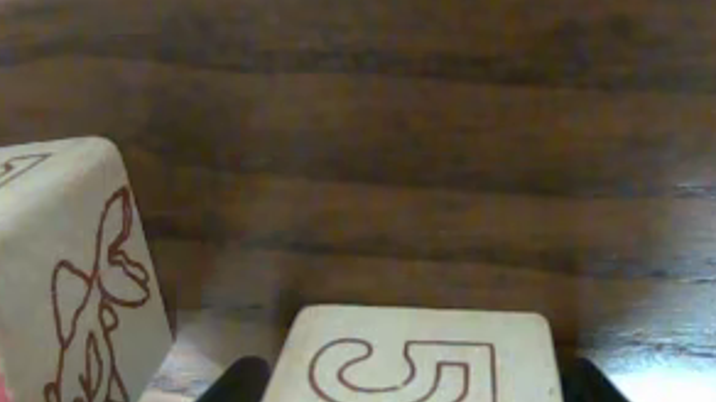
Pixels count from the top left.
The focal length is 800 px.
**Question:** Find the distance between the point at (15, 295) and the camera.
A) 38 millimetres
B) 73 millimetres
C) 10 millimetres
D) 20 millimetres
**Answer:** B

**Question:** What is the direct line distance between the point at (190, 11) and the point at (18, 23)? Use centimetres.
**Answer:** 2.0 centimetres

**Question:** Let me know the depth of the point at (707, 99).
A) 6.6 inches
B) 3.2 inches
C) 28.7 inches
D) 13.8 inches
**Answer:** B

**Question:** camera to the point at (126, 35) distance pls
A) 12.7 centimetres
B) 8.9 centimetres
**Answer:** B

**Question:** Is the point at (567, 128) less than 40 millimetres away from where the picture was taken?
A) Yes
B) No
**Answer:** B

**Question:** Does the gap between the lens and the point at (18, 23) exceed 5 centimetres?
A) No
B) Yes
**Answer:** B

